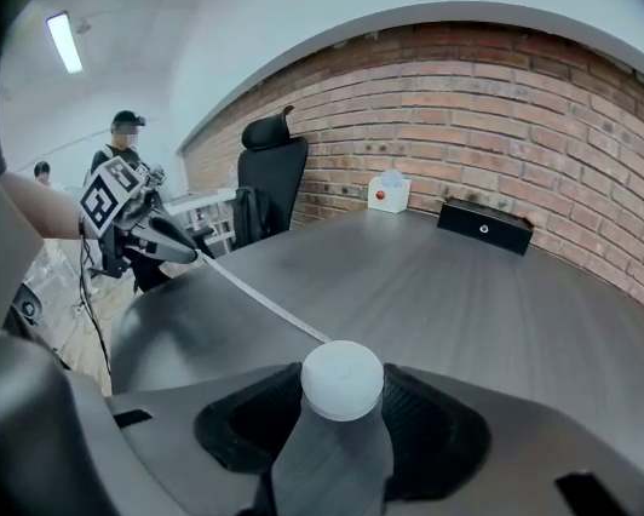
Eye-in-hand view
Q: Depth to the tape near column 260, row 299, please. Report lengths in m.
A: The tape near column 260, row 299 sits about 0.224 metres away.
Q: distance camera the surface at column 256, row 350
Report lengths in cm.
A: Close to 15.9 centimetres.
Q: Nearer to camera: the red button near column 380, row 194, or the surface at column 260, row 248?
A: The closer one is the surface at column 260, row 248.
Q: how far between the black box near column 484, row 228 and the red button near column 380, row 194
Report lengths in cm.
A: roughly 32.3 centimetres
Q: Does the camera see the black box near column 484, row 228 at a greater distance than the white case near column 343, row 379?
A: yes
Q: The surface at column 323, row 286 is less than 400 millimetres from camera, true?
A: yes
